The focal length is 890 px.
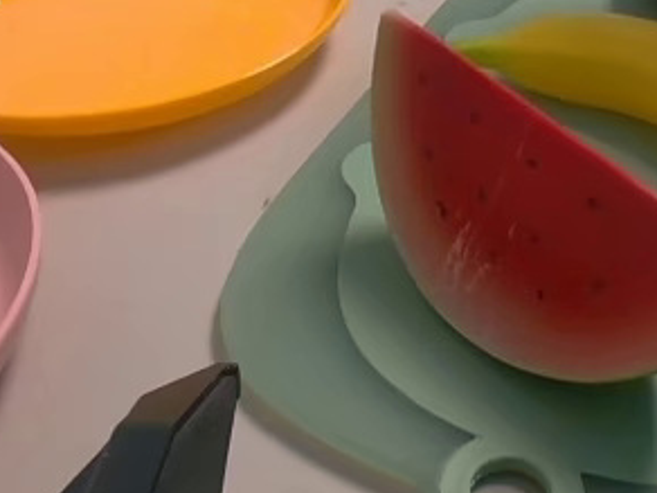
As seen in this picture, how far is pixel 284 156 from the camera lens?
33.6cm

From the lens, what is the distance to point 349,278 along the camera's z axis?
27.6 centimetres

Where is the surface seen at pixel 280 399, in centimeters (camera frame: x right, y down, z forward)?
(-1.3, 4.2, 24.4)

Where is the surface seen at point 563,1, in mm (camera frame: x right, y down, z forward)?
(106, -109, 406)

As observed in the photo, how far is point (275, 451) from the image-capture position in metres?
0.23

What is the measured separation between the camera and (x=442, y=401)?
0.23 metres

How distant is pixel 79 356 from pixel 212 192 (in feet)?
0.27

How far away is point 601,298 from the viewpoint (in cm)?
20.6

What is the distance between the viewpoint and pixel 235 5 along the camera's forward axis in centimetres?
42.2

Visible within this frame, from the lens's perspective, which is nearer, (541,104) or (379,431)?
(379,431)

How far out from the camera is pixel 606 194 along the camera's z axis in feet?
0.67

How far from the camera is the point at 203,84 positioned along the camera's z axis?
1.211 feet

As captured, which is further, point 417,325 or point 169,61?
point 169,61

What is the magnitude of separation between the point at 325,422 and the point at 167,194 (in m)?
0.12

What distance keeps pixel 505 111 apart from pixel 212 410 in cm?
13.6

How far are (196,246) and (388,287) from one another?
0.226 ft

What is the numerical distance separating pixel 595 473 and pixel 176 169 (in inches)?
7.52

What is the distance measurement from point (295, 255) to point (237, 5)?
175 mm

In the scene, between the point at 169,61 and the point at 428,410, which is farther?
the point at 169,61

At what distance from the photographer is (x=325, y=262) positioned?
11.22 inches

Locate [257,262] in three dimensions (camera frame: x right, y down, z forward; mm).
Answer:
(-22, 6, 289)
